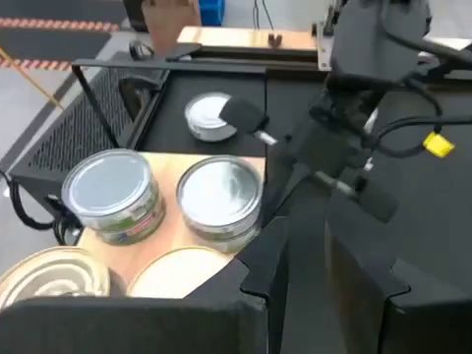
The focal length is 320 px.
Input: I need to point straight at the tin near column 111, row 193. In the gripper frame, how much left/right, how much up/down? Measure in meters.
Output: Left by 0.174 m; down by 0.063 m
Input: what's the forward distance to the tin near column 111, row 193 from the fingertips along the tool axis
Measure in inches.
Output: 7.5 in
